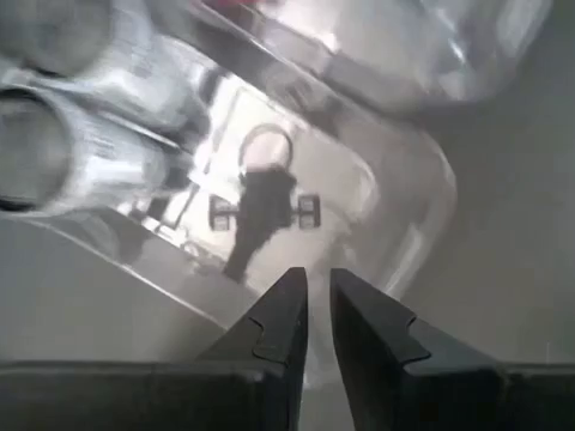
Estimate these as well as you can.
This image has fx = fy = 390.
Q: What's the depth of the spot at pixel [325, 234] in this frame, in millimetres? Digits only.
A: 334
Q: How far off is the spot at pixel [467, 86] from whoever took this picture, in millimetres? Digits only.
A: 333
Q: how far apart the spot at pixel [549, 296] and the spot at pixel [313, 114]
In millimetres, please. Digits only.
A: 278
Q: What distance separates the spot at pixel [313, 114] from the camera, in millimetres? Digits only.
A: 322
